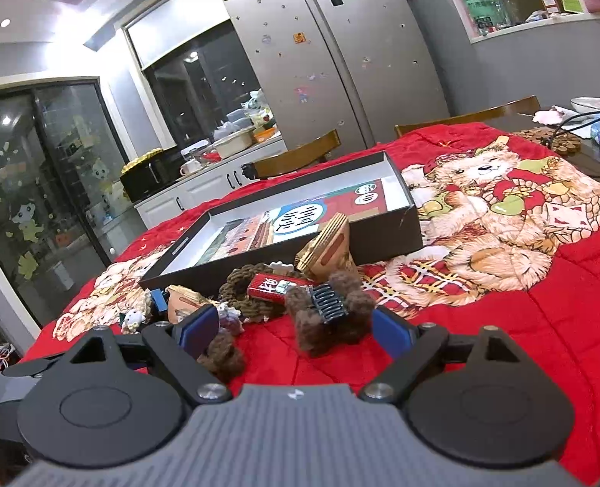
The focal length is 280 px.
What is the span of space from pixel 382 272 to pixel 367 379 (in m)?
0.099

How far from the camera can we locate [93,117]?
1.840 m

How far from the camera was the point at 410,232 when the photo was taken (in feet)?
0.719

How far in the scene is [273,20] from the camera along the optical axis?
1125mm

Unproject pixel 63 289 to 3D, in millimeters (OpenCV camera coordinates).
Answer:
(-1506, 302, 1343)

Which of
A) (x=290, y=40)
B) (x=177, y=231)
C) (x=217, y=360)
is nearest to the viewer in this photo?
(x=217, y=360)

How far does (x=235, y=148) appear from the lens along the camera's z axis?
1892 millimetres

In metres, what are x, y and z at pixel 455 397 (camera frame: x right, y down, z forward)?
(0.034, 0.034, 0.049)

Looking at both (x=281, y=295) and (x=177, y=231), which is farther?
(x=177, y=231)

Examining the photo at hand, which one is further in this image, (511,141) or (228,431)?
(511,141)

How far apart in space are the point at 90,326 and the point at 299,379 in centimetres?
38.8

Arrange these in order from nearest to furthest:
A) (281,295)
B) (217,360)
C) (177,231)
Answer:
(217,360)
(281,295)
(177,231)

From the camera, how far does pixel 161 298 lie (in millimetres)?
266

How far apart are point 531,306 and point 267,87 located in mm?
1470

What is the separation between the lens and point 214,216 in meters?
0.486

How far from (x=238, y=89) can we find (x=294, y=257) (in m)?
2.231

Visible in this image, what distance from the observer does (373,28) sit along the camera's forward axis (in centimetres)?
111.1

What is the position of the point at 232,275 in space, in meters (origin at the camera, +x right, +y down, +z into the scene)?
(-0.062, 0.030, 0.255)

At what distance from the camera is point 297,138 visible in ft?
4.652

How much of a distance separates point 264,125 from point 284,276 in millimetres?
1894

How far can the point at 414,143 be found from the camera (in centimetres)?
51.2

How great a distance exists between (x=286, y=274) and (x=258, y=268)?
0.091 feet

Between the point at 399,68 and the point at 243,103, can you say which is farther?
the point at 243,103
